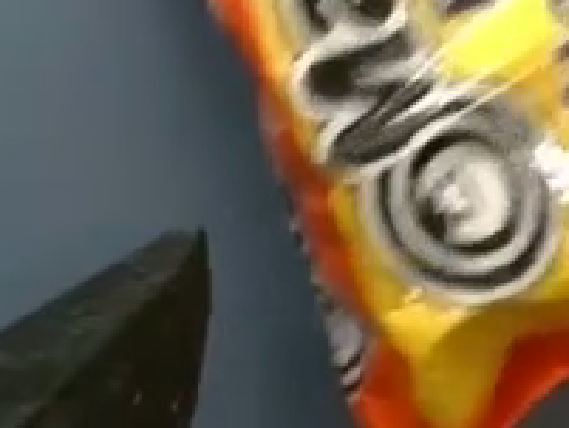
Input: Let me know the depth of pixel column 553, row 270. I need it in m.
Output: approximately 0.101 m
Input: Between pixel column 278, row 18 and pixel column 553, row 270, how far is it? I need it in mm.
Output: approximately 42 mm
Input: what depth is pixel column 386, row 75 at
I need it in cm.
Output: approximately 10.2 cm
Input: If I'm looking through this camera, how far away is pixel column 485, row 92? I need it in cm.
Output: approximately 10.1 cm
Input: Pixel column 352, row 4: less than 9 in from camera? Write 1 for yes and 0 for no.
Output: 1
